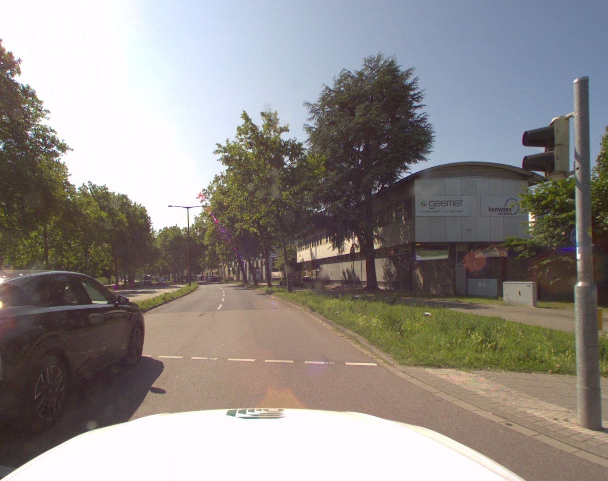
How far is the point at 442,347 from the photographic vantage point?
650 centimetres

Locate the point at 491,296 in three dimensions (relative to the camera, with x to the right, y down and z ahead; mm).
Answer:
(11078, 3407, 23136)

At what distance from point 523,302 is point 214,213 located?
86.3 ft

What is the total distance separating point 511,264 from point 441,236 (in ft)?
20.4

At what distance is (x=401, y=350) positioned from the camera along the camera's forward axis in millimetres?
6514

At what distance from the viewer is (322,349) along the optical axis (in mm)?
6890

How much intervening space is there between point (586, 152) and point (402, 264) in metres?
27.4

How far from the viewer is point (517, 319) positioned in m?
12.0

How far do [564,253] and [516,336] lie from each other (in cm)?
1299

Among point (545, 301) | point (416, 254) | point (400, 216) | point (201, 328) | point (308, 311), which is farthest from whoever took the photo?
point (400, 216)

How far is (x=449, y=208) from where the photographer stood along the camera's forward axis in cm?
2846

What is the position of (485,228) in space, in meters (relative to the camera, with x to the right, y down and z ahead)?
(13.20, -0.71, 28.90)

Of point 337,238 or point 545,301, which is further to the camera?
point 337,238

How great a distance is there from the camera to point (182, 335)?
856 cm

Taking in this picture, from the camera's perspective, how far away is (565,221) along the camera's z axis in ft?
56.2

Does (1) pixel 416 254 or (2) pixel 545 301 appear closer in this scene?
(2) pixel 545 301

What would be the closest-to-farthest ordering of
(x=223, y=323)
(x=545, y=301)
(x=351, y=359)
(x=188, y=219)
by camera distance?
1. (x=351, y=359)
2. (x=223, y=323)
3. (x=545, y=301)
4. (x=188, y=219)

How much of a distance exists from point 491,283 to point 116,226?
43.8m

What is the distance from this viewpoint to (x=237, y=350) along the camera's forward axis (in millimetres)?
6841

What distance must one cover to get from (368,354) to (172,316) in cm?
880

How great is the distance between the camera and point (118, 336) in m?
4.97

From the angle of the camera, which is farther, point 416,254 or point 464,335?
point 416,254

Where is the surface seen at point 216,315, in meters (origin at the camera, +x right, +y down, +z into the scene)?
(-3.39, 2.82, 12.94)
